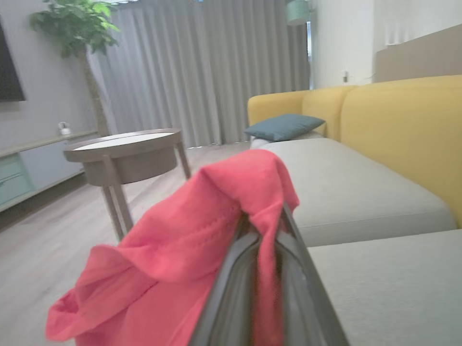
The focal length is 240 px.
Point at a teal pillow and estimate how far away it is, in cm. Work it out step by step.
Location: (278, 129)
Endpoints: (254, 136), (316, 117)
Apparent size = √((316 − 254)² + (136 − 117)²) = 65 px
True size ≈ 51.4 cm
Depth = focal length × true size ÷ apparent size = 240 × 51.4 ÷ 65 = 189.8 cm
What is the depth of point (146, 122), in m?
3.716
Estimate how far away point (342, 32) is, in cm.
219.4
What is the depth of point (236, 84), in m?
3.594
